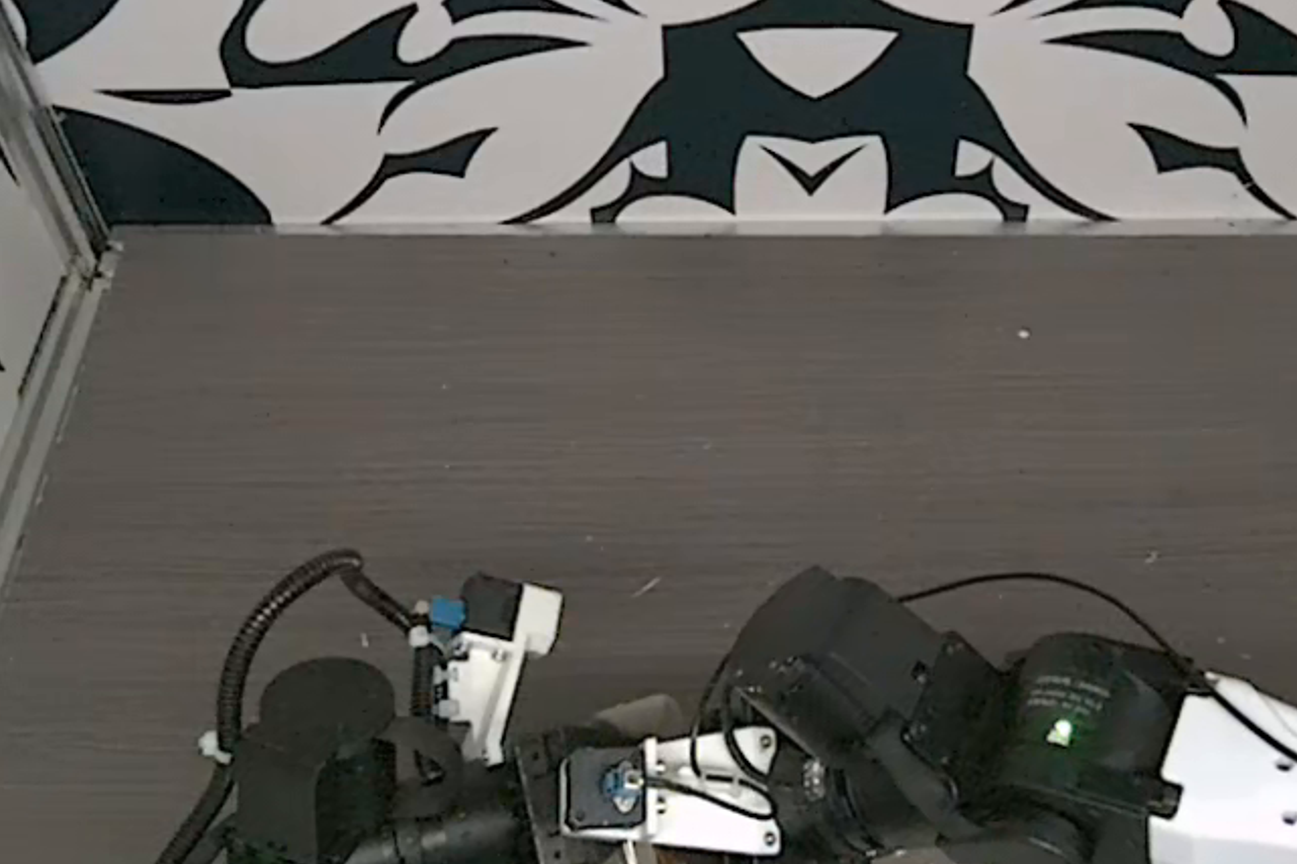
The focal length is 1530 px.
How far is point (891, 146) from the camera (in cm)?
122.0
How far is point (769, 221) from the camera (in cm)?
127.1
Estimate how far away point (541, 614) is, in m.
0.757
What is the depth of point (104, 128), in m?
1.188
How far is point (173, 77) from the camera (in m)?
1.168
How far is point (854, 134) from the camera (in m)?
1.204
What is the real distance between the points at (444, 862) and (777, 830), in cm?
16.1
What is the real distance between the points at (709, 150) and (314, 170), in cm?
31.9
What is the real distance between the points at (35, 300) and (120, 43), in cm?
24.0
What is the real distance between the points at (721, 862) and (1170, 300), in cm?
72.5
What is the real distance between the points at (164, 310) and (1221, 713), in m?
0.969
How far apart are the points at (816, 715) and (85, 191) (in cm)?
91.5
